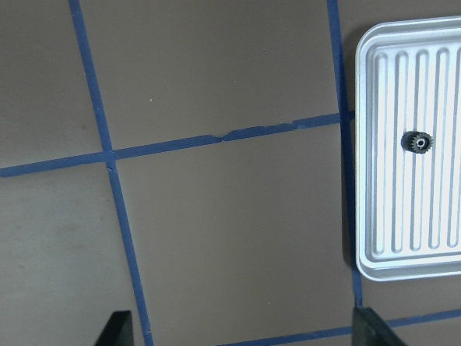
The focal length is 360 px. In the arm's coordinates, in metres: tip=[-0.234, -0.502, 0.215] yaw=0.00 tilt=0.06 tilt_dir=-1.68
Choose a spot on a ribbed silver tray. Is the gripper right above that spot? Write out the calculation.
Ribbed silver tray: pixel (408, 60)
Spot straight below the gripper: (227, 210)
Offset right in the image: about 0.177 m
Offset up in the image: about 0.148 m
Image right, in the arm's axes = (cos(yaw), sin(yaw)) = (cos(0.00), sin(0.00)) = (1.000, 0.000)
Image up, in the arm's axes = (-sin(yaw), cos(yaw)) = (0.000, 1.000)
Move = offset right * image right + offset up * image up = 0.177 * (1.000, 0.000) + 0.148 * (0.000, 1.000) = (0.177, 0.148) m
Target = tip + move = (-0.234, -0.502) + (0.177, 0.148) = (-0.057, -0.354) m
Length of the move = sqrt(0.177^2 + 0.148^2) = 0.231 m
Lined up (within 0.02 m)? 0.231 >= 0.02, so no
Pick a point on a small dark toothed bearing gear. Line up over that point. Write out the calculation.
Small dark toothed bearing gear: pixel (417, 142)
Spot straight below the gripper: (227, 210)
Offset right in the image: about 0.189 m
Offset up in the image: about 0.069 m
Image right, in the arm's axes = (cos(yaw), sin(yaw)) = (cos(0.00), sin(0.00)) = (1.000, 0.000)
Image up, in the arm's axes = (-sin(yaw), cos(yaw)) = (0.000, 1.000)
Move = offset right * image right + offset up * image up = 0.189 * (1.000, 0.000) + 0.069 * (0.000, 1.000) = (0.189, 0.069) m
Target = tip + move = (-0.234, -0.502) + (0.189, 0.069) = (-0.045, -0.433) m
Length of the move = sqrt(0.189^2 + 0.069^2) = 0.201 m
Lined up to begin with (within 0.02 m)? 0.201 >= 0.02, so no
